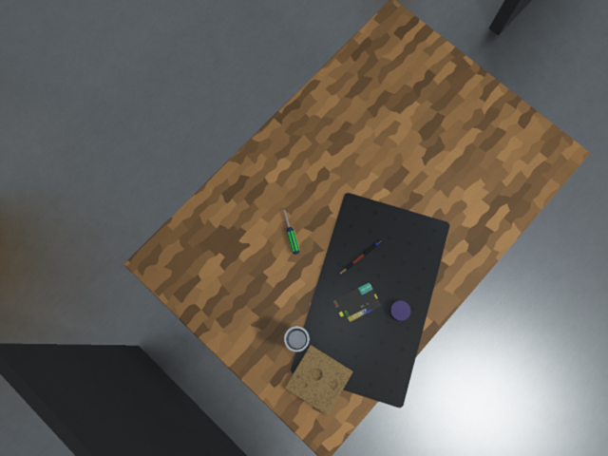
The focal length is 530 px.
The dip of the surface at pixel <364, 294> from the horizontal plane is 0 deg.
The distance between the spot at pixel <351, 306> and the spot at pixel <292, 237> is 19.0 centimetres.
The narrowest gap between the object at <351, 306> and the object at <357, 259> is 4.4 centimetres.
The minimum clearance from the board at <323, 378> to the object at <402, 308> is 13.6 centimetres.
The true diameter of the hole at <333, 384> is 1.7 centimetres.
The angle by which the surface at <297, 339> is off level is 0 deg.
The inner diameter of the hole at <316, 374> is 2.4 centimetres.
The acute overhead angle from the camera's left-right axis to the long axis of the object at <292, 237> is 74 deg.
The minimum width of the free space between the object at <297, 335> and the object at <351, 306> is 8.1 centimetres.
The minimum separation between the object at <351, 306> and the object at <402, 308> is 1.9 centimetres.
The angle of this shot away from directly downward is 13 deg.
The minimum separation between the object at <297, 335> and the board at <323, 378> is 0.7 centimetres.
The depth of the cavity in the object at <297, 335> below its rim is 6.1 centimetres.
